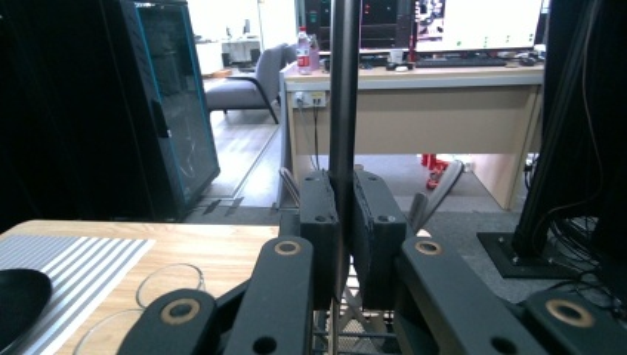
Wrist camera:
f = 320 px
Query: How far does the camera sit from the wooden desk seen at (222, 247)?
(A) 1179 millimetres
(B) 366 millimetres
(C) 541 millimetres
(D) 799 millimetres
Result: C
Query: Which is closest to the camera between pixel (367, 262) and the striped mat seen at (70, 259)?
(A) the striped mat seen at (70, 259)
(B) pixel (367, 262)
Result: B
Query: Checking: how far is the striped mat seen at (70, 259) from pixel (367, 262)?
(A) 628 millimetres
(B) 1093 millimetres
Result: A
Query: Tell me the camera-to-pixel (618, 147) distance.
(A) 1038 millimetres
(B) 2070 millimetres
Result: A
